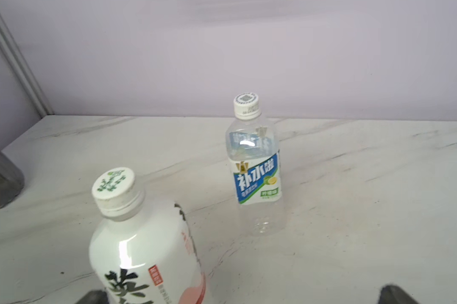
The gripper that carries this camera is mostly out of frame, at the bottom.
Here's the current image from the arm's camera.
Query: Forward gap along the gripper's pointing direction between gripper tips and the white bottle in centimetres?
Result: 7.5 centimetres.
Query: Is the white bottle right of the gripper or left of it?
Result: Left.
